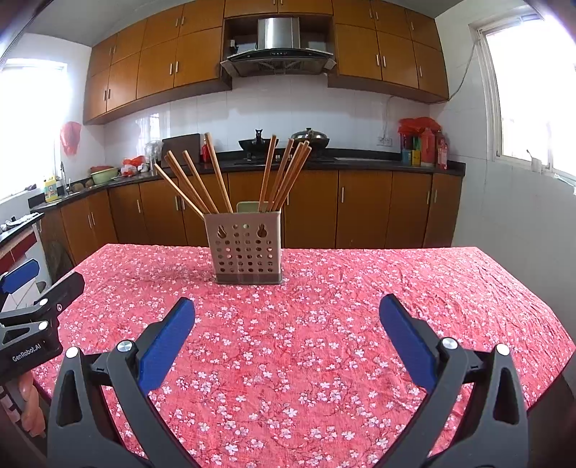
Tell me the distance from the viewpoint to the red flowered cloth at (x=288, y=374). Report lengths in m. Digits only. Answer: 0.227
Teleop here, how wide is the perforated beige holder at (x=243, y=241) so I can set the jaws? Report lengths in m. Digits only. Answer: 0.124
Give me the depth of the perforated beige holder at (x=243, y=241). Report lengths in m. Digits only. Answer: 0.373
